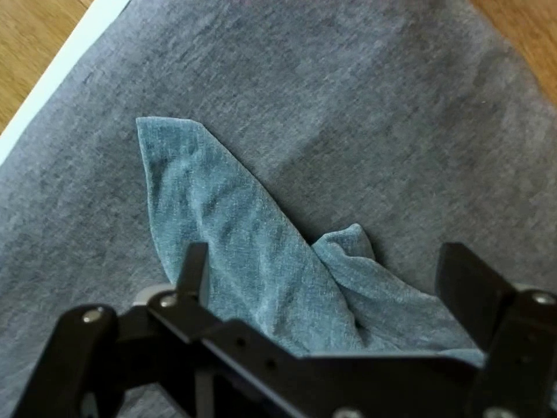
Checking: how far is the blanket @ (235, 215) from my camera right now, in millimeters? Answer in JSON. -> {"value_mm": 583}
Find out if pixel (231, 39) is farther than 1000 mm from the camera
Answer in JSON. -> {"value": false}
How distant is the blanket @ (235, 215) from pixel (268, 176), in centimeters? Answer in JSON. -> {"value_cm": 7.1}
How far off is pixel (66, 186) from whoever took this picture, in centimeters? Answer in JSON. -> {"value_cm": 60.7}
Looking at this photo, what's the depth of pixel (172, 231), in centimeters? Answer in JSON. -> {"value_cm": 61.1}
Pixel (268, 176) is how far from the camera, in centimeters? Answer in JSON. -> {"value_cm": 58.7}
